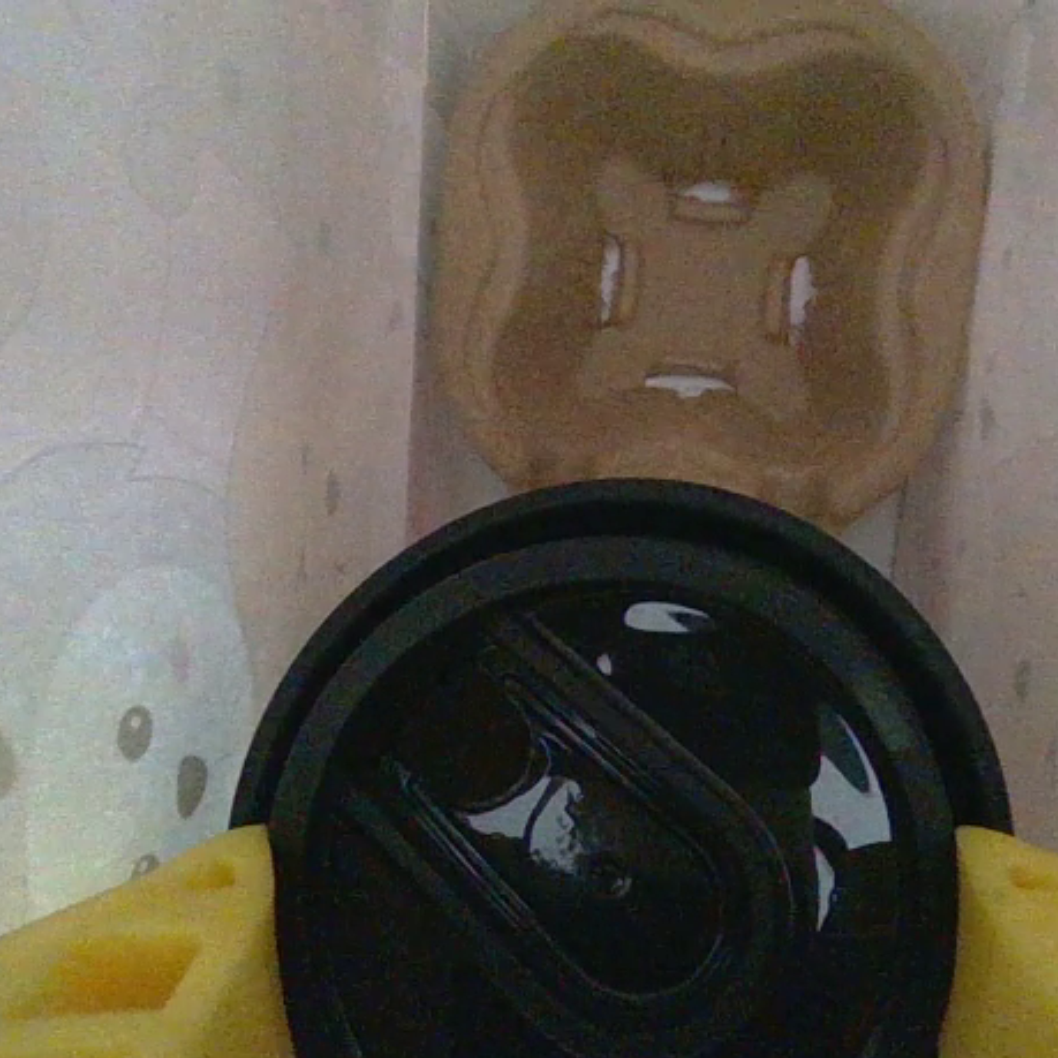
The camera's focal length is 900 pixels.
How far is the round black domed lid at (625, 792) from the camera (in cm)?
9.4
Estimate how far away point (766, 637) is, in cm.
9.0
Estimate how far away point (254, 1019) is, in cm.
7.3
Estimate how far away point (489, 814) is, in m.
0.09
